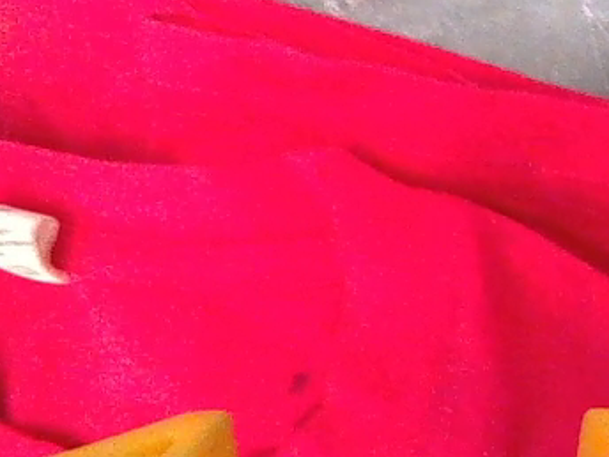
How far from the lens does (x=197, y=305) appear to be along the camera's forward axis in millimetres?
165

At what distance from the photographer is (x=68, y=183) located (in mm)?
168

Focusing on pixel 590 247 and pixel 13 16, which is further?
pixel 13 16

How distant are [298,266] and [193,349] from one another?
3.4 cm

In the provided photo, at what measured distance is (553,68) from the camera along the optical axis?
0.445ft

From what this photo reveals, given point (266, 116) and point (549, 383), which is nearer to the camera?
point (549, 383)

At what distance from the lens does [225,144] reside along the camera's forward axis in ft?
0.53

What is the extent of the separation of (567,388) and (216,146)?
93 mm

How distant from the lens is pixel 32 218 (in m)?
0.17

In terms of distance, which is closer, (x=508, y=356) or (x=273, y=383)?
(x=508, y=356)

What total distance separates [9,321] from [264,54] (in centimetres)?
9.8

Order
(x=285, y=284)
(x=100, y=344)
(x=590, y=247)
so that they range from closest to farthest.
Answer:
1. (x=590, y=247)
2. (x=285, y=284)
3. (x=100, y=344)

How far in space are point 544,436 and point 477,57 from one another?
0.260 feet

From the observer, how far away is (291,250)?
153 mm

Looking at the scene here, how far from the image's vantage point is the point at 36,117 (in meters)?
0.19

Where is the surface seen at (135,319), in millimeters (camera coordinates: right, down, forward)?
(-39, 21, 172)

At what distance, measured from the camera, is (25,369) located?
0.627ft

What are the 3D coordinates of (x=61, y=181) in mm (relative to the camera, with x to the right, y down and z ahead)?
(-55, -11, 168)

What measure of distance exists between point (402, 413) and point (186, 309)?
0.06 metres

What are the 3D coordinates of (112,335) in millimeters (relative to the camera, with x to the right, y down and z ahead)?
(-45, 25, 176)

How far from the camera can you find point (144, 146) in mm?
173

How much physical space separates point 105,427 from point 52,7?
4.20 inches

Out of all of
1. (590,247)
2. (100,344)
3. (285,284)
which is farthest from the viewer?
(100,344)
